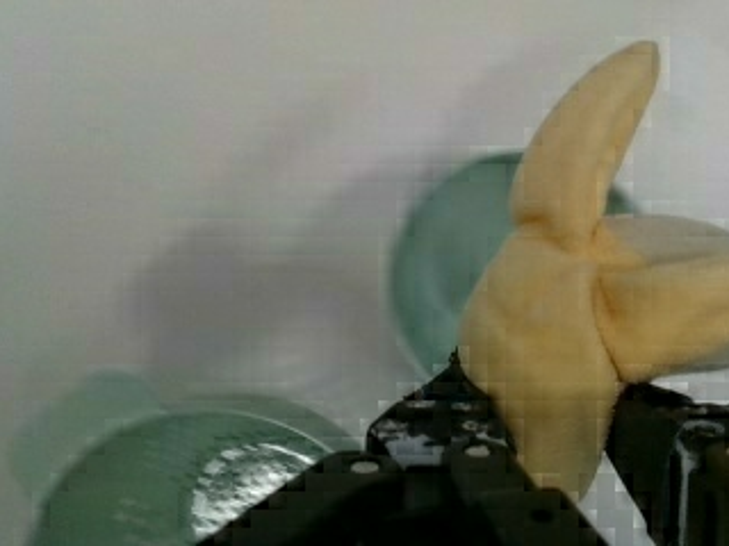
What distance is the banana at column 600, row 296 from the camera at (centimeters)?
approximately 15.3 cm
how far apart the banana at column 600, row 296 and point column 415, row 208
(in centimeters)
approximately 20.8 cm
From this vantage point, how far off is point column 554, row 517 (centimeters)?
approximately 8.6 cm
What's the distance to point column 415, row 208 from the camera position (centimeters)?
approximately 35.6 cm
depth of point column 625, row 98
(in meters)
approximately 0.158 m
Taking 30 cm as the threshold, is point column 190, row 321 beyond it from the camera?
yes
